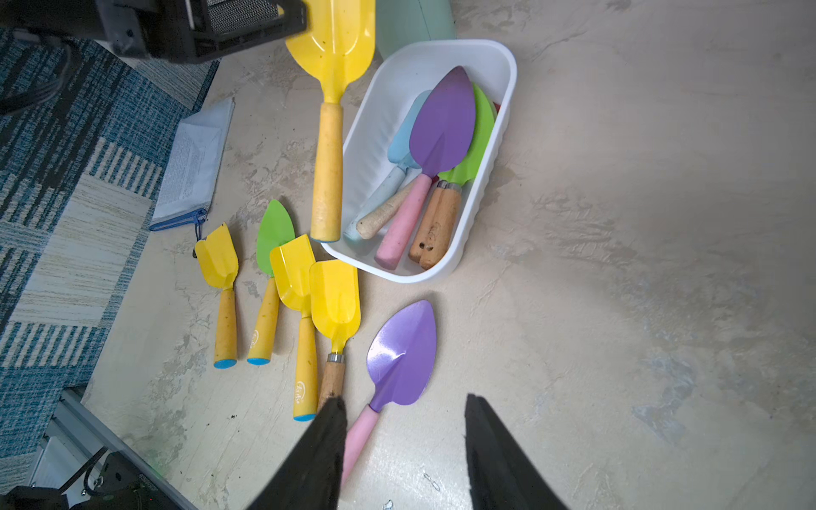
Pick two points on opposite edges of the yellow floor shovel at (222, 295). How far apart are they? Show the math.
Real size ≈ 20.0 cm
Edges: (212, 232), (234, 364)
Apparent size = √((234 − 212)² + (364 − 232)²) = 134 px
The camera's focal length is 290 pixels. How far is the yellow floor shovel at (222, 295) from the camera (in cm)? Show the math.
Distance = focal length × real size ÷ apparent size = 290 × 20.0 ÷ 134 = 43.3 cm
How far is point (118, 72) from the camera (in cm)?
54.5
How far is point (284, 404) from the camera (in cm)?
34.9
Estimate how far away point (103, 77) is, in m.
0.528
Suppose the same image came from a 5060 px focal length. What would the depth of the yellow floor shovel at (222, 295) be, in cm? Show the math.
Distance = focal length × real size ÷ apparent size = 5060 × 20.0 ÷ 134 = 755.2 cm
